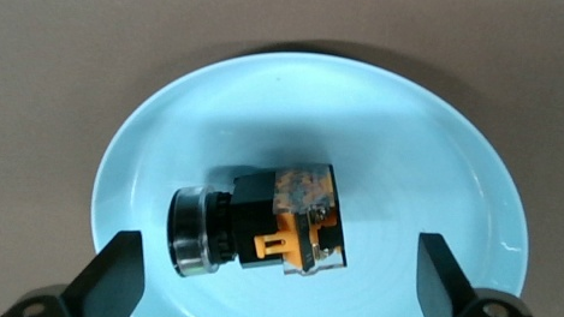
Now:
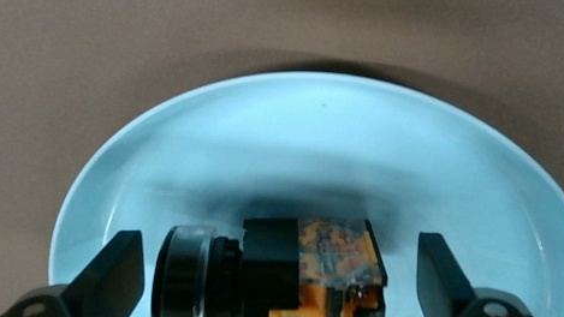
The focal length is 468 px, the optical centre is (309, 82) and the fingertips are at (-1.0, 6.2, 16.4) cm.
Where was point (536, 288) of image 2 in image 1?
[475, 210]
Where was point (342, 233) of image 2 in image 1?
[310, 176]
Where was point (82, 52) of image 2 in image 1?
[90, 66]
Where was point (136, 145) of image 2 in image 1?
[143, 130]
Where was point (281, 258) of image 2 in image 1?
[261, 199]
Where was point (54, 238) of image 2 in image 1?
[93, 208]
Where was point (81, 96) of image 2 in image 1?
[95, 99]
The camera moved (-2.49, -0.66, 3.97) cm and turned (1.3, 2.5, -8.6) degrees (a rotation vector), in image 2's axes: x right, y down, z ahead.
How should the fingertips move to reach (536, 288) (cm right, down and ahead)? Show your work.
In image 1: (475, 210)
Lens distortion: small
Without the rotation = (475, 210) rotated by (-1.3, -2.5, 8.6) degrees = (432, 241)
Parallax in x = 432 − 536 = -104 px
Pixels from centre = 432 − 309 = 123 px
Depth = (focal length × move right − pixels from centre × move ahead) ÷ parallax = (468 × (-2.49) − 123 × 3.97) ÷ (-104) = (-1165.32 − 488.31) ÷ (-104) = -1653.63 ÷ (-104) = 15.9 cm
Right of the camera ≈ 7.9 cm
Down from the camera ≈ 7.2 cm
Offset = (right, down, depth) − fingertips = (7.9, 7.2, 15.9) − (-1.0, 6.2, 16.4) = (8.9, 1.0, -0.5) cm
Between the fingers? no
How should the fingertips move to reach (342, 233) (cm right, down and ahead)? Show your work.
In image 1: (310, 176)
Lens distortion: small
Without the rotation = (310, 176) rotated by (-1.3, -2.5, 8.6) degrees = (275, 185)
Parallax in x = 275 − 342 = -67 px
Pixels from centre = 275 − 309 = -34 px
Depth = (focal length × move right − pixels from centre × move ahead) ÷ parallax = (468 × (-2.49) − (-34) × 3.97) ÷ (-67) = (-1165.32 − (-134.98)) ÷ (-67) = -1030.34 ÷ (-67) = 15.4 cm
Right of the camera = (x − centre x) × depth ÷ focal length = (342 − 309) × 15.4 ÷ 468 = 1.1 cm
Down from the camera = (y − centre y) × depth ÷ focal length = (233 − 82) × 15.4 ÷ 468 = 5.0 cm
Offset = (right, down, depth) − fingertips = (1.1, 5.0, 15.4) − (-1.0, 6.2, 16.4) = (2.1, -1.2, -1.0) cm
Between the fingers? maybe
